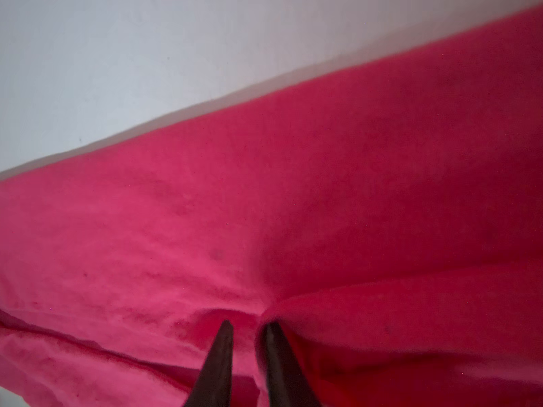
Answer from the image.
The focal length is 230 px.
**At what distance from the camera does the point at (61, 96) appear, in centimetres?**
roughly 13 cm

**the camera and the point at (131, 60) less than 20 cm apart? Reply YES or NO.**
YES

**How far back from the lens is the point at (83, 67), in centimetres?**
roughly 12 cm

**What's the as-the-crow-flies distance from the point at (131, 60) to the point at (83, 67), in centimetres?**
roughly 4 cm

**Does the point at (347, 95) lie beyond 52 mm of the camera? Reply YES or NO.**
YES

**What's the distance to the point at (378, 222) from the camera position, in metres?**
roughly 0.09 m

